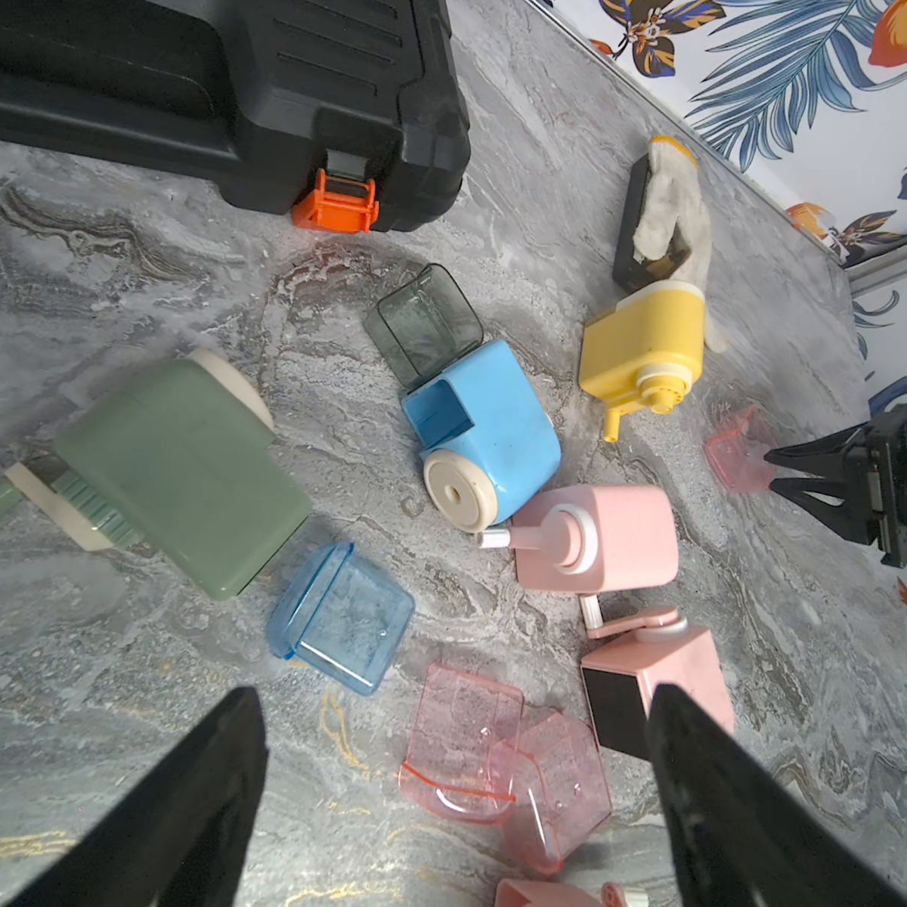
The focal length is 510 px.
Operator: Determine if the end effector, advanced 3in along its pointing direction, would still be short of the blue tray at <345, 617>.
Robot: yes
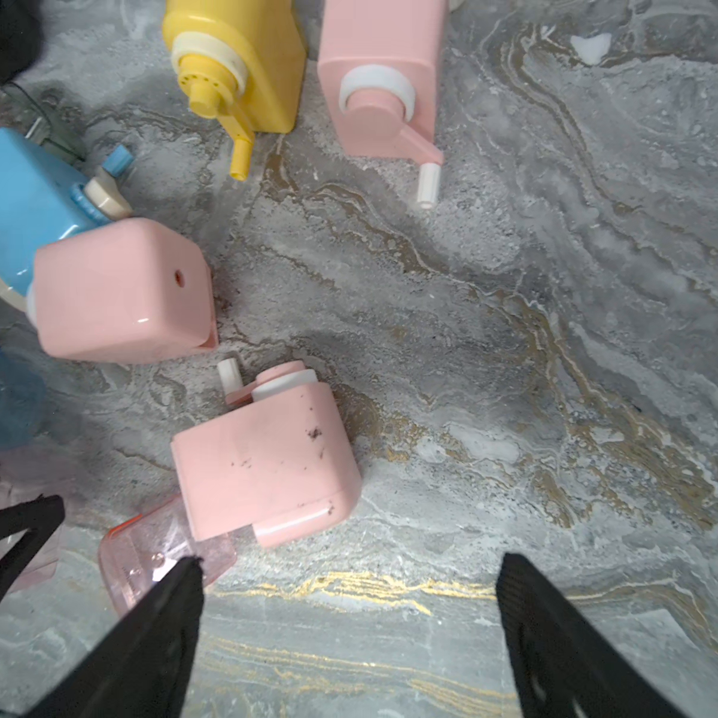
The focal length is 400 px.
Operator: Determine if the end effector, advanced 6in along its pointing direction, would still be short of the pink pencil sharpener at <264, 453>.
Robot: no
